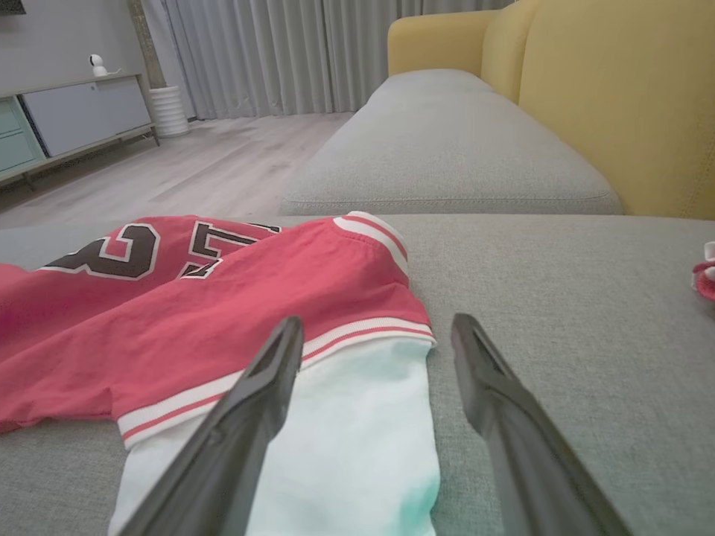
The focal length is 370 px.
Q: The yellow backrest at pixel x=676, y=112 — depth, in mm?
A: Somewhere near 456 mm.
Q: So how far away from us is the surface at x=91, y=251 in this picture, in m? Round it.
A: Looks like 0.24 m.
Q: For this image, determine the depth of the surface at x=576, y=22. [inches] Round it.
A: 33 in or so.
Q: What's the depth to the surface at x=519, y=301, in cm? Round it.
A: The depth is 24 cm.
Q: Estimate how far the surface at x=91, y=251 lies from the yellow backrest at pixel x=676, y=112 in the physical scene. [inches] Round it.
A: Best guess: 25 in.
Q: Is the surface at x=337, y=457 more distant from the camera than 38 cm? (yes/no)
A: No.
